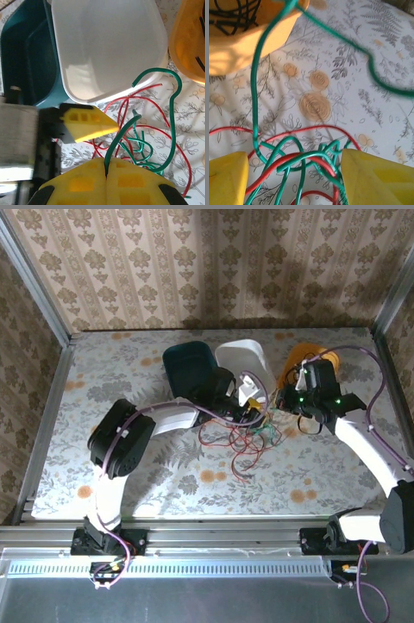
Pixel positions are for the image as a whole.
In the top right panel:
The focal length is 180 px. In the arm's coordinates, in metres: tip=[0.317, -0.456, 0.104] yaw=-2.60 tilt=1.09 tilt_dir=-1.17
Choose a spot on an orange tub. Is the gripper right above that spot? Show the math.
Orange tub: at (233, 55)
Spot straight below the gripper: (270, 184)
Offset right in the picture ≈ -0.047 m
Offset up in the picture ≈ 0.096 m
Picture right, in the arm's axes = (cos(yaw), sin(yaw)) = (cos(-2.60), sin(-2.60)) = (-0.857, -0.516)
Picture up, in the arm's axes = (-sin(yaw), cos(yaw)) = (0.516, -0.857)
Move = offset right · picture right + offset up · picture up = -0.047 · (-0.857, -0.516) + 0.096 · (0.516, -0.857) = (0.090, -0.058) m
Goal = tip + move = (0.317, -0.456) + (0.090, -0.058) = (0.407, -0.514) m
Distance to move = √(0.090² + (-0.058)²) = 0.107 m
Lined up (within 0.02 m)? 0.107 ≥ 0.02, so no
